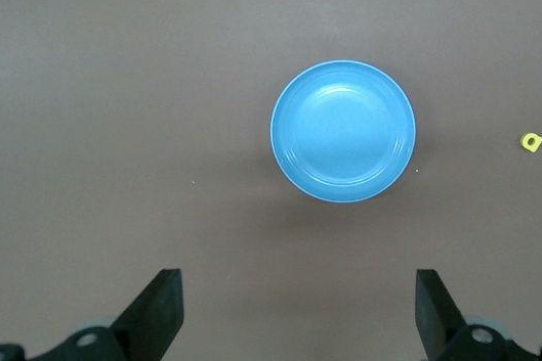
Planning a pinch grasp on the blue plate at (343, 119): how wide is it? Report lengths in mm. Maybe 198mm.
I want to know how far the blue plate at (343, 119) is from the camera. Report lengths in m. I'd estimate 0.561m.
